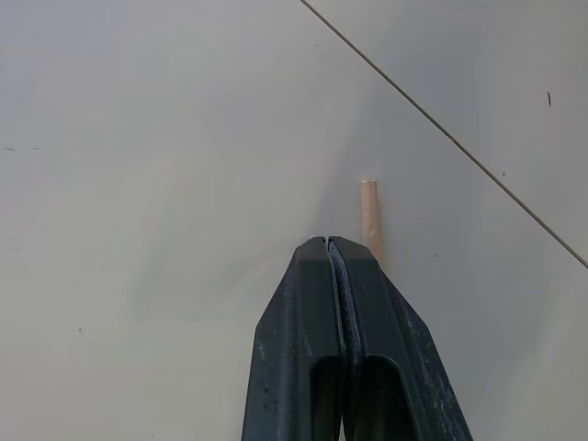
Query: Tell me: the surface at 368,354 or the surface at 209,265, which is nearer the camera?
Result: the surface at 368,354
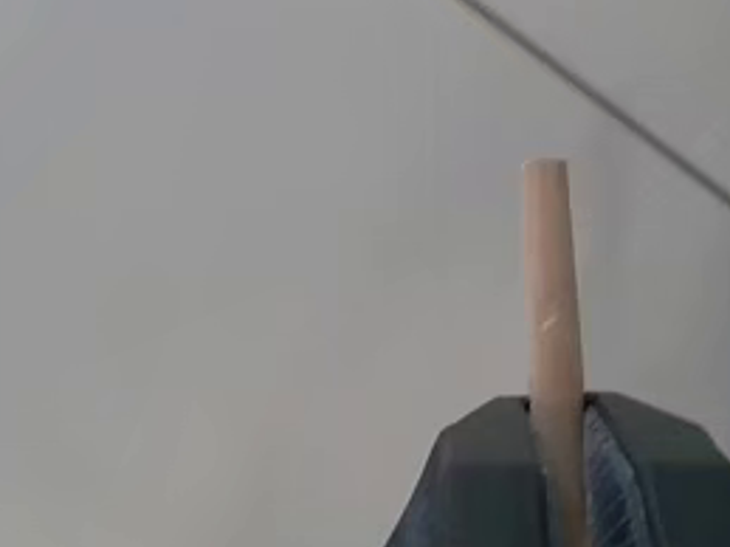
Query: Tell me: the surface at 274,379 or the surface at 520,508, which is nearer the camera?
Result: the surface at 520,508
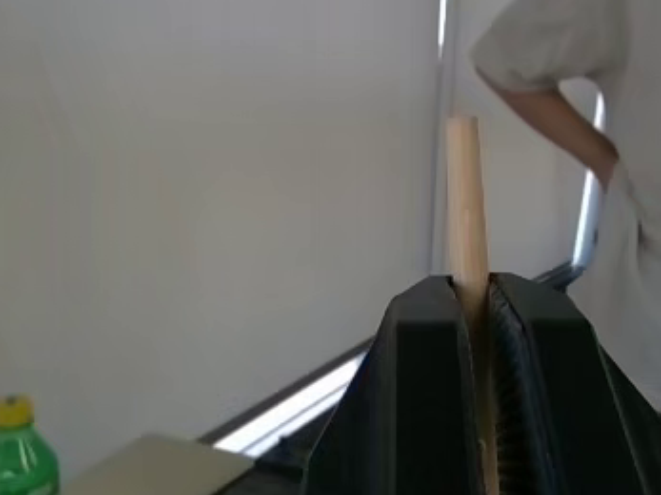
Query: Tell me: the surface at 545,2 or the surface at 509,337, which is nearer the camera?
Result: the surface at 509,337
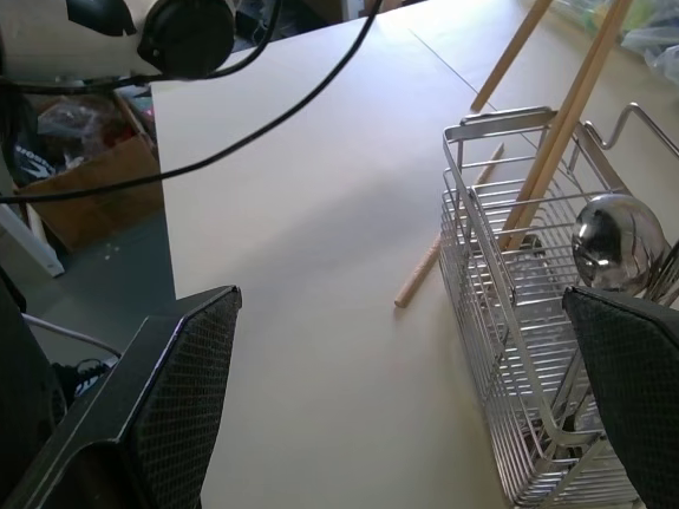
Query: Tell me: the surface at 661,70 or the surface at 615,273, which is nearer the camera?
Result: the surface at 615,273
